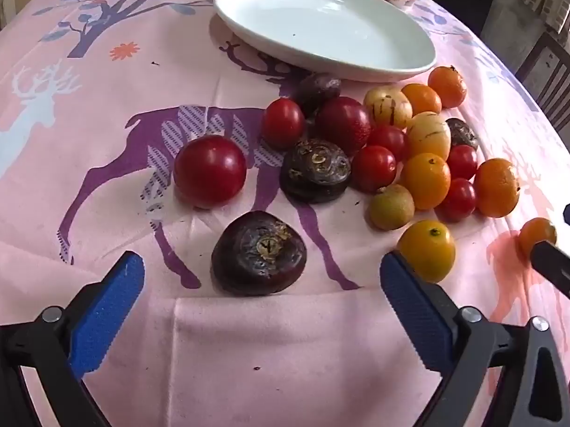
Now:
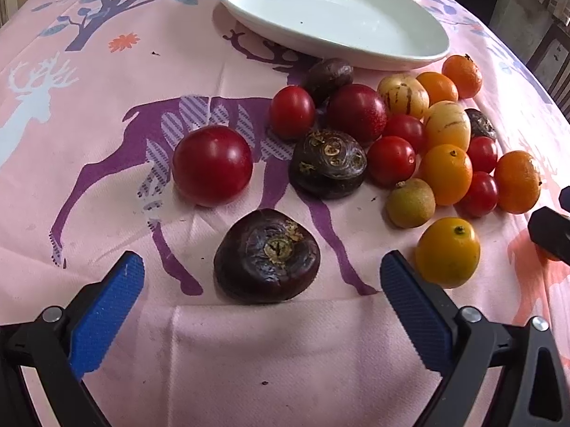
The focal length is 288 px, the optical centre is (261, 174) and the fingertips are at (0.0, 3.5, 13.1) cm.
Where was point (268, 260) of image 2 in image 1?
[260, 256]
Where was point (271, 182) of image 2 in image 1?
[263, 187]
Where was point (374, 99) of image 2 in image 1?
[359, 111]
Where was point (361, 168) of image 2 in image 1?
[346, 175]
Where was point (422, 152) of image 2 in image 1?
[403, 160]
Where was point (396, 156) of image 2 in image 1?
[378, 164]
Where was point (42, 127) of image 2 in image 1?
[47, 131]
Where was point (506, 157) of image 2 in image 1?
[486, 165]
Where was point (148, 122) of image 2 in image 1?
[149, 129]
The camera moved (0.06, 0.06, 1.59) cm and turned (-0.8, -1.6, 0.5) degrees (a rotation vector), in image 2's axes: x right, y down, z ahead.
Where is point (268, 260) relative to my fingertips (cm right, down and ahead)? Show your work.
Same point in image 1: (260, 256)
Lens distortion: small
Corrected for the turn = (260, 256) rotated by (0.8, 1.6, -0.5) degrees = (269, 252)
Disparity in y = 252 − 260 = -8 px, too small to triangulate
Depth by eye ≈ 11.7 cm
Right of the camera = (x − centre x) × depth ÷ focal length = (268 − 261) × 11.7 ÷ 288 = 0.3 cm
Down from the camera = (y − centre y) × depth ÷ focal length = (260 − 174) × 11.7 ÷ 288 = 3.5 cm
From the fingertips = (right, down, depth) − fingertips = (0.3, 3.5, 11.7) − (0.0, 3.5, 13.1) = (0.3, 0.0, -1.4) cm
Between the fingers? yes
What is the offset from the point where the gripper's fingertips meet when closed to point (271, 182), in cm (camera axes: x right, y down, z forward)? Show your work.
Same point in image 1: (263, 187)
Lens distortion: small
Corrected for the turn = (263, 187) rotated by (0.8, 1.6, -0.5) degrees = (271, 183)
Disparity in y = 183 − 182 = 1 px, too small to triangulate
Depth by eye ≈ 16.2 cm
Right of the camera = (x − centre x) × depth ÷ focal length = (271 − 261) × 16.2 ÷ 288 = 0.6 cm
Down from the camera = (y − centre y) × depth ÷ focal length = (182 − 174) × 16.2 ÷ 288 = 0.4 cm
From the fingertips = (right, down, depth) − fingertips = (0.6, 0.4, 16.2) − (0.0, 3.5, 13.1) = (0.6, -3.1, 3.1) cm
Between the fingers? no
